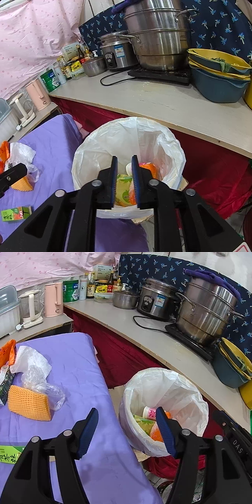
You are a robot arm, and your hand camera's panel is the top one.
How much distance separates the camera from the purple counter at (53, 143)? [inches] 15.1 in
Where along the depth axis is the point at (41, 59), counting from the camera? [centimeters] 76.1 cm
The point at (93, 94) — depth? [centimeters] 52.2 cm
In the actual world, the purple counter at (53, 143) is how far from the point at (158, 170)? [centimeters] 37.9 cm
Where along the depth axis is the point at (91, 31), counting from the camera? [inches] 33.4 in
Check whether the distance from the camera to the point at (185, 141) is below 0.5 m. yes
